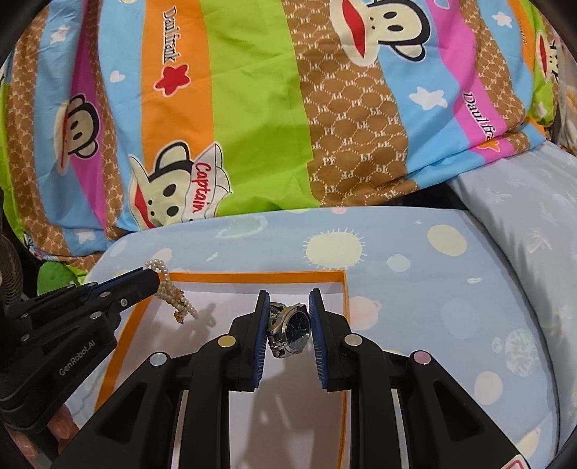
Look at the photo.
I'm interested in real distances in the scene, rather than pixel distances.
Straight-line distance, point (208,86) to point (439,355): 0.457 m.
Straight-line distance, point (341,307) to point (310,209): 0.145 m.
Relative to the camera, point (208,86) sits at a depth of 0.303 m.
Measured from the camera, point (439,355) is 0.130 m away.
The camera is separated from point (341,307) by 0.184 m.
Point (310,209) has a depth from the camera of 0.292 m.
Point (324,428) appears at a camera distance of 0.111 m.
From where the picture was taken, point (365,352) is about 0.068 m away.
